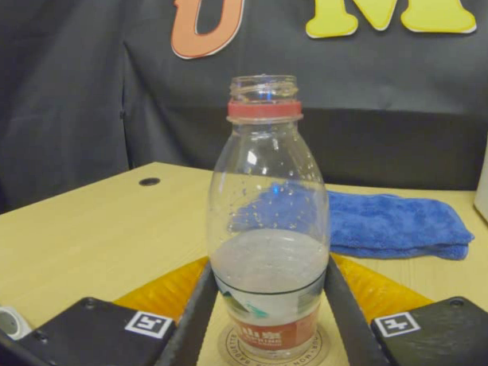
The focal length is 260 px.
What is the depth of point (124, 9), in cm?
85.6
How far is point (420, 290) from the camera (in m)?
0.210
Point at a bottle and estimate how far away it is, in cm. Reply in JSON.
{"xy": [266, 192], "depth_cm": 9.9}
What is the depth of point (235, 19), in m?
0.620
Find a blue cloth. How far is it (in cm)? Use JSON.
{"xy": [386, 226], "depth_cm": 32.9}
